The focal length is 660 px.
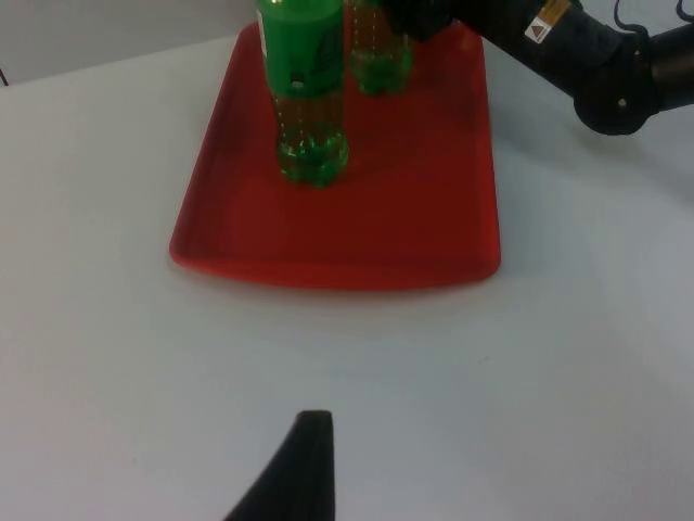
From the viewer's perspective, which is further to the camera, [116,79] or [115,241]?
[116,79]

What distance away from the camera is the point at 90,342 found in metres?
0.474

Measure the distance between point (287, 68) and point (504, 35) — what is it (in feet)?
0.576

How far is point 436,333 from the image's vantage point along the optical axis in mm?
475

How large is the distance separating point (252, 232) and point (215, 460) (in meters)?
0.192

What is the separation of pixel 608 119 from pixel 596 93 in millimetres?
24

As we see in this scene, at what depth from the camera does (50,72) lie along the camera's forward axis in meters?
0.684

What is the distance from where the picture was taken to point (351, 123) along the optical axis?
0.628 meters

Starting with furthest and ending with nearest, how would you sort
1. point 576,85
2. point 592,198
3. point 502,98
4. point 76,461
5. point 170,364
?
point 502,98
point 592,198
point 576,85
point 170,364
point 76,461

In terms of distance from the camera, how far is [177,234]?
1.712 ft

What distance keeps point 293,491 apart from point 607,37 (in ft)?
1.665

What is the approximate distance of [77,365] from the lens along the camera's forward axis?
462 mm

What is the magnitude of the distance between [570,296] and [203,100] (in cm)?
39.5

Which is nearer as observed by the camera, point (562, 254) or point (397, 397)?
point (397, 397)

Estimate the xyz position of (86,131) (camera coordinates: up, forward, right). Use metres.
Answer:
(0.132, 0.627, -0.248)

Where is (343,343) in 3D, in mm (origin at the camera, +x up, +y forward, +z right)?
(-50, 471, -6)

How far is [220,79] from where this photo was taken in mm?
679

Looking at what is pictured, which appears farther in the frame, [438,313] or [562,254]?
[562,254]

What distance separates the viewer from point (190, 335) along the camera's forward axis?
1.565 ft

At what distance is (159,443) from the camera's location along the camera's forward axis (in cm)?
42.4

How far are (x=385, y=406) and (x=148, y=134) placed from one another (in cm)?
35.6

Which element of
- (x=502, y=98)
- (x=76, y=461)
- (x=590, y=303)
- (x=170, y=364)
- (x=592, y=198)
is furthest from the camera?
(x=502, y=98)

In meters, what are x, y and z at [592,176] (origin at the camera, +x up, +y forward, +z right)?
(0.084, 0.581, 0.209)
